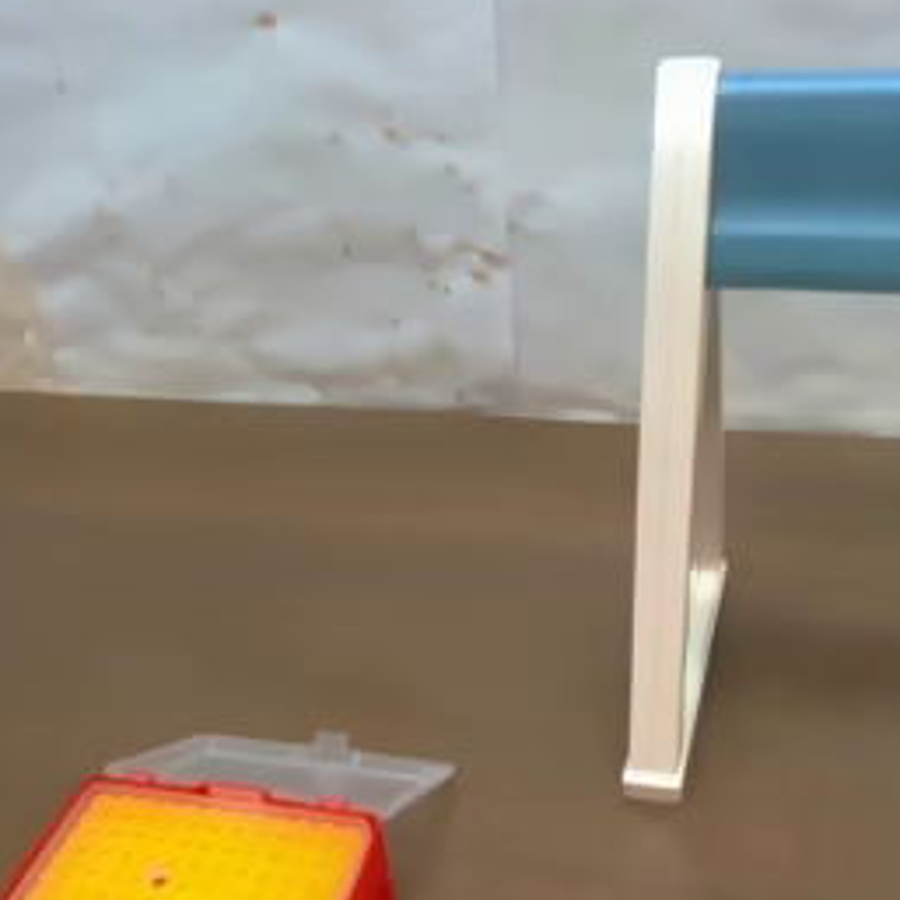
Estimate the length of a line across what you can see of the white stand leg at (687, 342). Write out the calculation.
Real size ≈ 28.5 cm
Opposite edges: (668, 800), (700, 62)
Size in the image = √((700 − 668)² + (800 − 62)²) = 739 px
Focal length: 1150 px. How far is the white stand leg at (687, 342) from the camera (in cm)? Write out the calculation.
Depth = focal length × real size / size in the image = 1150 × 28.5 / 739 = 44.4 cm
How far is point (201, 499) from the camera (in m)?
0.731
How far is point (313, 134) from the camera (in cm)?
71.6
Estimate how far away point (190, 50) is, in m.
0.707
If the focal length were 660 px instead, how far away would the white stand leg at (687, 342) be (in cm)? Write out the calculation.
Depth = focal length × real size / size in the image = 660 × 28.5 / 739 = 25.5 cm
